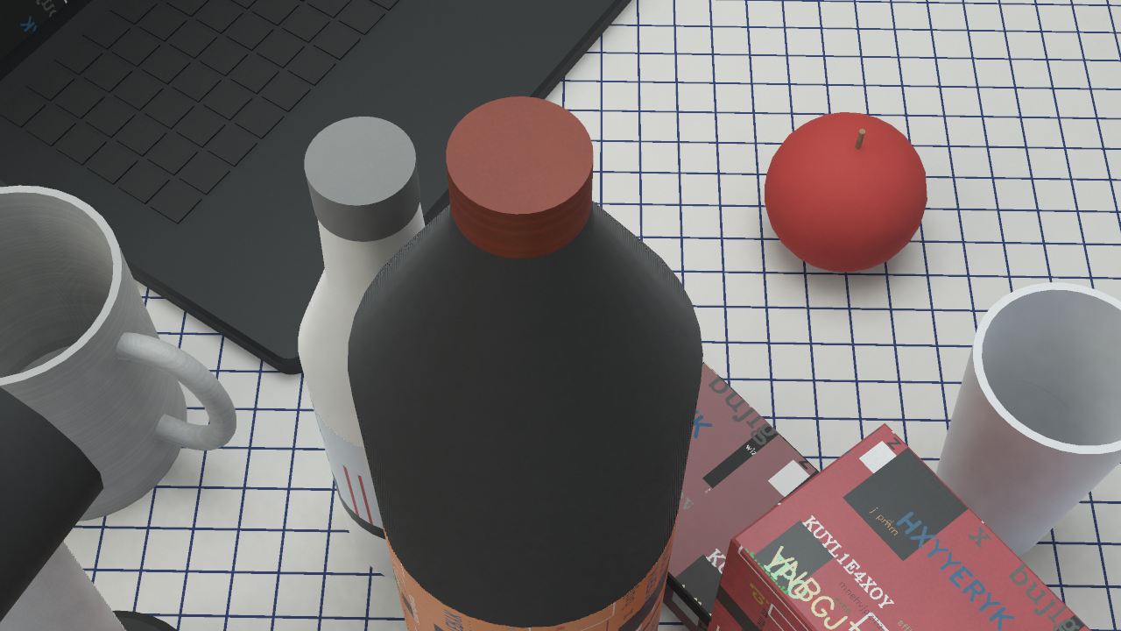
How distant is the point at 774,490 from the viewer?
574 mm

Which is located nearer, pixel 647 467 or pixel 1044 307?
pixel 647 467

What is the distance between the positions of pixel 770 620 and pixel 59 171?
1.335 ft

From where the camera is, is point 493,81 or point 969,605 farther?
point 493,81

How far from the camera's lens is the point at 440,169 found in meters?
0.675

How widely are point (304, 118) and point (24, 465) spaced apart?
13.42 inches

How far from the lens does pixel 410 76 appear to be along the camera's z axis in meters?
0.703

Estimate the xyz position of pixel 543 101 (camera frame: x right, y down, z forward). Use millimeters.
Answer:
(-4, -45, 312)

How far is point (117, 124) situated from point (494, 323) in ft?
1.373

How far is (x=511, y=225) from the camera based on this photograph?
0.986ft

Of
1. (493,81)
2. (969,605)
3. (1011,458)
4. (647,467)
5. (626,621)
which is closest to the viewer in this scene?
(647,467)

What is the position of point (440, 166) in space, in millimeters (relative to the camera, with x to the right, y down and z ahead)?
(-54, -67, 676)

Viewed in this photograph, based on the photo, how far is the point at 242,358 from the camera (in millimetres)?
638

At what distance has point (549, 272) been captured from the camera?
316 mm

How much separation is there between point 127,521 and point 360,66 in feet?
0.789

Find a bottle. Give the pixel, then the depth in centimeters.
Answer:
(526, 393), 33.2 centimeters

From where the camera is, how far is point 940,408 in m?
0.627

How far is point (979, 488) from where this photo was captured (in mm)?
544
